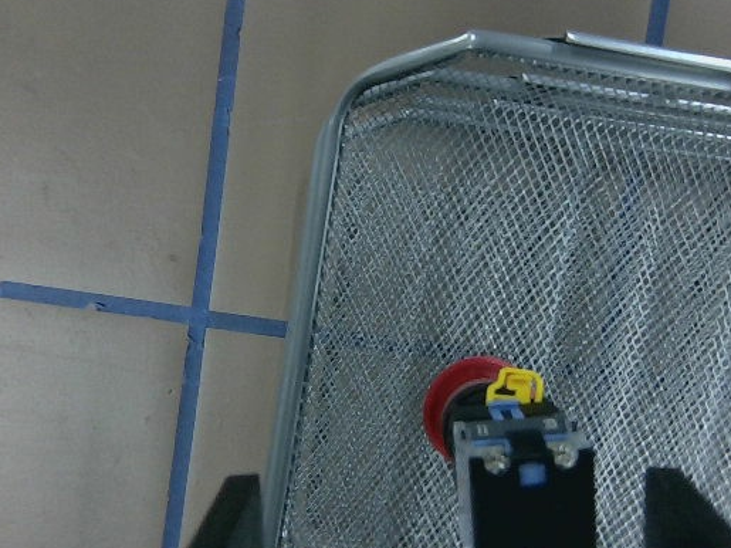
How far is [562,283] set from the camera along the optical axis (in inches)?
14.14

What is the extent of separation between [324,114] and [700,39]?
21.9 centimetres

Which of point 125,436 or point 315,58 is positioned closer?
point 315,58

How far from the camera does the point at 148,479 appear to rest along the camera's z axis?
1.321 ft

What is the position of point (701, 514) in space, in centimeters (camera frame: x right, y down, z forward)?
(6.3, 4.5, 12.1)

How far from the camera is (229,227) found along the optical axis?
1.257 feet

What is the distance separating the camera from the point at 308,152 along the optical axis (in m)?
0.38

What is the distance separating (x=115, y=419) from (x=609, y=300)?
11.50 inches

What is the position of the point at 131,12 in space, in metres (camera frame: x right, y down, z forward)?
(-0.130, -0.146, 0.369)

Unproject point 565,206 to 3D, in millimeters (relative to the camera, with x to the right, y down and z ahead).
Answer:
(109, -37, 355)

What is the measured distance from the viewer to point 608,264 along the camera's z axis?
35.6 centimetres

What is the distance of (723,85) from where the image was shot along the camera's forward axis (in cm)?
18.6

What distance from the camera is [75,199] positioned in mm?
383

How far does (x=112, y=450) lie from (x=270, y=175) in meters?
0.19

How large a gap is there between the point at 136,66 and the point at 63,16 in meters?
0.05

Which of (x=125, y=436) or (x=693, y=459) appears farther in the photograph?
(x=125, y=436)

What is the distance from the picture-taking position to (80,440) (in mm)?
400

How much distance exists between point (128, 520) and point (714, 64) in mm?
388

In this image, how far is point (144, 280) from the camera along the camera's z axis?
38.8 centimetres

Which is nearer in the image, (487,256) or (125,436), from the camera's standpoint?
(487,256)

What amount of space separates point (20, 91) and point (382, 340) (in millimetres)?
246
